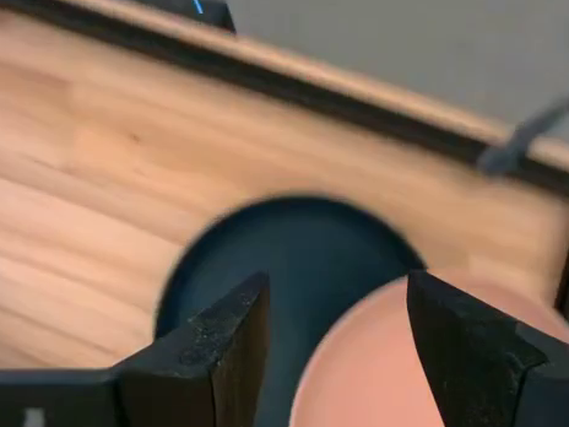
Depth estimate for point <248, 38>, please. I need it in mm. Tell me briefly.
The range from the camera to point <248, 38> is 344 mm.
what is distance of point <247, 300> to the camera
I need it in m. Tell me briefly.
The estimated depth of point <247, 300> from the camera is 0.085 m.
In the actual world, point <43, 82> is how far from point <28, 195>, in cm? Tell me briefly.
Taking depth into account, point <43, 82> and point <28, 195> are 9.8 cm apart.
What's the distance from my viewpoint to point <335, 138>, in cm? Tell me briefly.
Point <335, 138> sits 32.1 cm from the camera.
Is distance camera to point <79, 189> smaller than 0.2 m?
nope
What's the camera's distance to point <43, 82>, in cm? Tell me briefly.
The z-distance from the camera to point <43, 82> is 34.8 cm.
